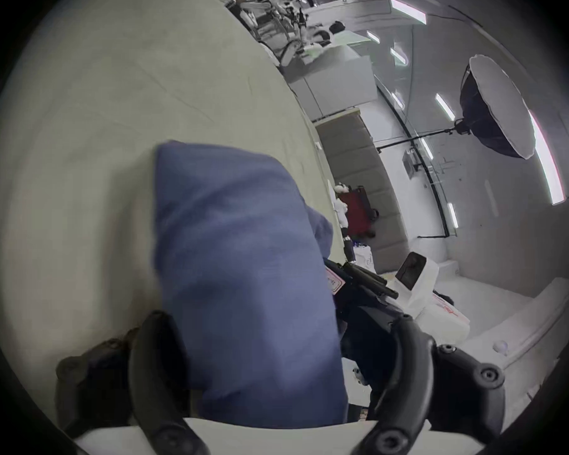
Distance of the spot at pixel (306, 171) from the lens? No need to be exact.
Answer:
18 inches
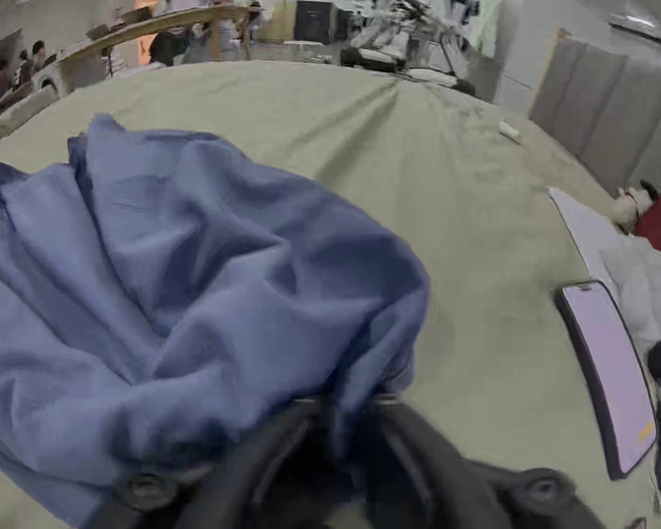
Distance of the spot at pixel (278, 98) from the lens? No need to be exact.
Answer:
14 inches
